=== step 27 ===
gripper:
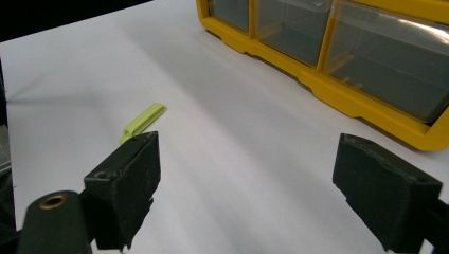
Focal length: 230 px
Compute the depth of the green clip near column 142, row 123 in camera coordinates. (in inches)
Roughly 10.1in.

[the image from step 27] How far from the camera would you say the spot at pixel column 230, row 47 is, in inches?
Around 14.9in.

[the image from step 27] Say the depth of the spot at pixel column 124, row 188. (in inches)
It's roughly 2.7in from the lens.

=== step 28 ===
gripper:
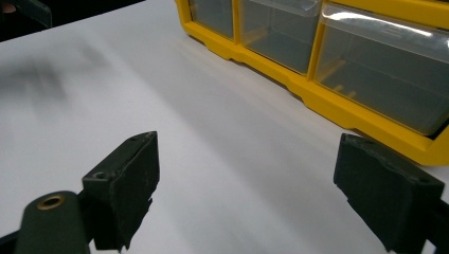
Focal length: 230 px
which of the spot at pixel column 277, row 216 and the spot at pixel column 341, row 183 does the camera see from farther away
I'd go with the spot at pixel column 277, row 216.

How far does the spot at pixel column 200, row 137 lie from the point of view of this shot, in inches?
9.5in from the camera.

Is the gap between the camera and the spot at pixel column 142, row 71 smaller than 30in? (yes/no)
yes

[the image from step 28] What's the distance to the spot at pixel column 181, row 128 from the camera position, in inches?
9.9in from the camera.

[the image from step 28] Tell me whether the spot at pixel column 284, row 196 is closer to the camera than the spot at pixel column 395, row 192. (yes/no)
no

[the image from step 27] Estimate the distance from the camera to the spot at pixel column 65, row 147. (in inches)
10.2in, roughly.

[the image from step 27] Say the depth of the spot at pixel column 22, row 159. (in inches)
I'd estimate 9.9in.

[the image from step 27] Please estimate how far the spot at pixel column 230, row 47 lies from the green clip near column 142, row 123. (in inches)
Just about 8.0in.

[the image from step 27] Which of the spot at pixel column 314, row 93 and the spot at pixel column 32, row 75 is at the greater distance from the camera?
The spot at pixel column 32, row 75 is more distant.

